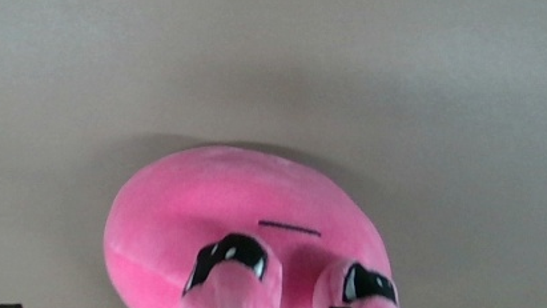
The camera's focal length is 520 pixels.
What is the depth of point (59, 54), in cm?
37.9
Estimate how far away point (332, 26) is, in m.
0.384
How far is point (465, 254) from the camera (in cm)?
42.2
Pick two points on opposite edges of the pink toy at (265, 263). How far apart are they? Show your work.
Actual size: about 16.3 cm
Edge pixels: (120, 293), (381, 241)
Size in the image = sqrt((381 - 120)^2 + (293 - 241)^2) = 266 px
